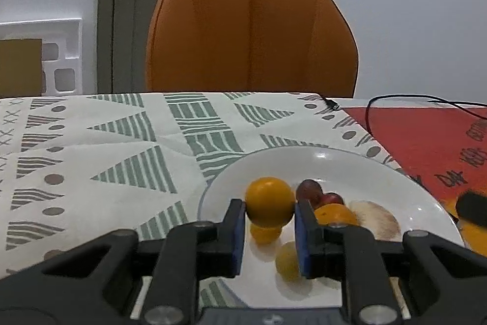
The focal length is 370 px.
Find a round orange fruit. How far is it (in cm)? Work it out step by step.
Location: (270, 201)
Edges: (268, 176), (272, 228)
Size in pixels = √((272 - 268)² + (228 - 176)²) = 52 px
Actual size ≈ 2.1 cm
Depth = focal length × actual size / size in pixels = 370 × 2.1 / 52 = 14.9 cm
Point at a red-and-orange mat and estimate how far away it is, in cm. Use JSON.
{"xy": [422, 137], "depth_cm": 49.4}
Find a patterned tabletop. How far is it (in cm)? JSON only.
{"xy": [29, 167], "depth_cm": 27.9}
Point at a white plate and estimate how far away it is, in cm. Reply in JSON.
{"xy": [416, 194], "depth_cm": 30.0}
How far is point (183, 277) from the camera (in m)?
0.07
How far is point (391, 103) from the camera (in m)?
0.59
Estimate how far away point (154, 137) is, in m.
0.36
